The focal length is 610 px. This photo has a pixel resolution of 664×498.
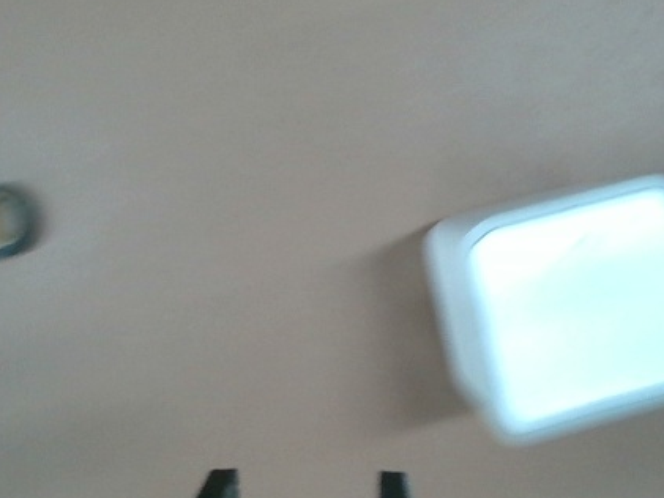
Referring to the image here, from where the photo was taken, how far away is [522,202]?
0.497 m

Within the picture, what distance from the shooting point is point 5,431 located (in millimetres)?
484

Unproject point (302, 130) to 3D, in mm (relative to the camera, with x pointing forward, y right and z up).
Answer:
(481, -23, 91)

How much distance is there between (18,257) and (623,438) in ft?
1.733

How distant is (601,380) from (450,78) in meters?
0.253

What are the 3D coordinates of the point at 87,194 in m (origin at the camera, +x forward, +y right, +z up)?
(0.473, -0.186, 0.041)

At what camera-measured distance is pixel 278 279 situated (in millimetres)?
489

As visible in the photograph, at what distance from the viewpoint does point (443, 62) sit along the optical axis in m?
0.484

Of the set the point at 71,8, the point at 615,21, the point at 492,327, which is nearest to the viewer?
the point at 492,327

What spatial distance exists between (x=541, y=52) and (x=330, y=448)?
1.190ft

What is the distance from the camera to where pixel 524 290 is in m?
0.383

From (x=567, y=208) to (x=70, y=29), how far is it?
373mm

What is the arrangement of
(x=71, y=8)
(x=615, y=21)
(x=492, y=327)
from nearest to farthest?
(x=492, y=327)
(x=71, y=8)
(x=615, y=21)

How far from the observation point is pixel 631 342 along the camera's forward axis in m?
0.395

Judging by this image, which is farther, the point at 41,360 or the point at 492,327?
the point at 41,360

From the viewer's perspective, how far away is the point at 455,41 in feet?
1.586

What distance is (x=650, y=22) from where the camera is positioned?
1.619 feet

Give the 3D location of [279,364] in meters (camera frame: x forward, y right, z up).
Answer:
(0.495, -0.042, -0.095)

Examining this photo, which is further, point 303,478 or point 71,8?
point 303,478

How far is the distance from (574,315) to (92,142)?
36.8 centimetres

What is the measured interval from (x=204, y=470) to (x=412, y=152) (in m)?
0.311

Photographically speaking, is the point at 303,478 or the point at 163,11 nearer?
the point at 163,11

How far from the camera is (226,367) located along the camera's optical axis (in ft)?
1.614
